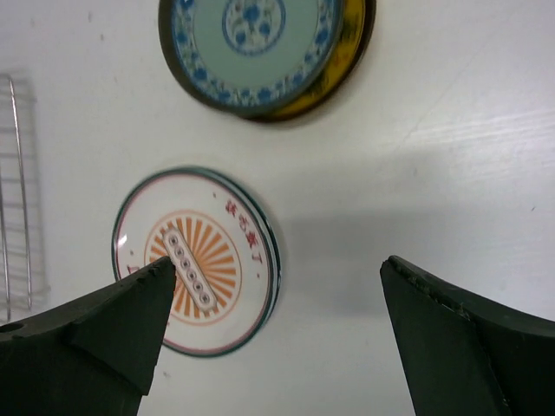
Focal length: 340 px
What is the separation between the fingertips and the plate near (245, 56)? I need it in cm. about 19.2 centimeters
